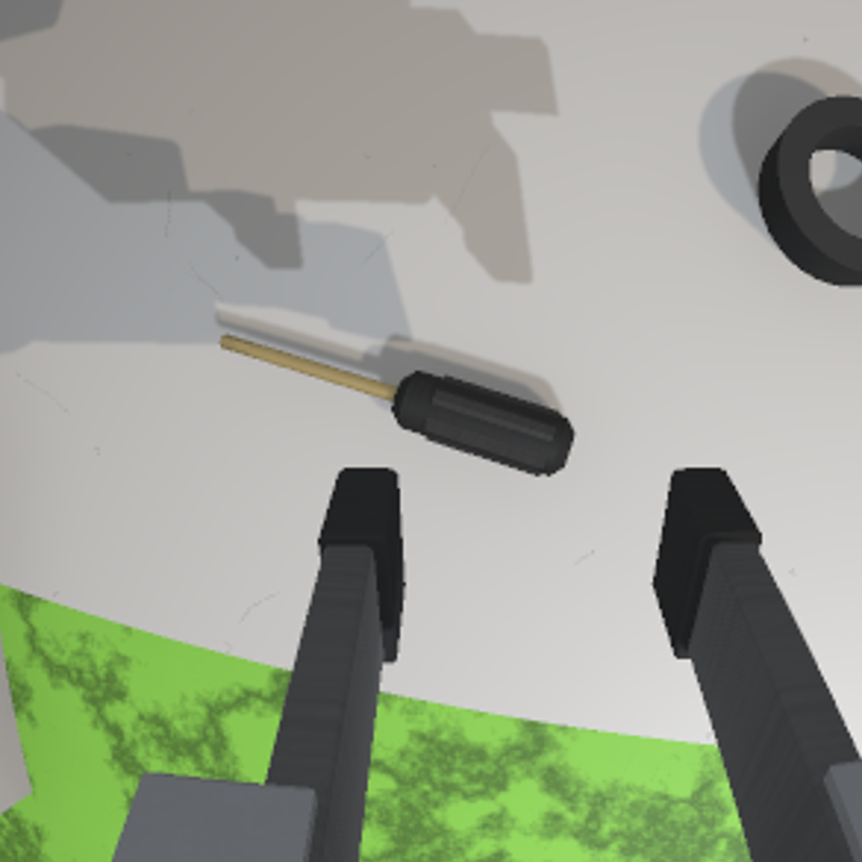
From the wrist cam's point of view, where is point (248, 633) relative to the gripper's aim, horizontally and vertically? 75 mm to the left and 77 mm down
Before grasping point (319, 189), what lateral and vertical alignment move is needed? 53 mm to the left and 37 mm up
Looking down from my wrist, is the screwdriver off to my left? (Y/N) Y
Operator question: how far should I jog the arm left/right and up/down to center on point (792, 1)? 88 mm to the right and 101 mm up
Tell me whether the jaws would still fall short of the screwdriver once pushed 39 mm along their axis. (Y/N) Y
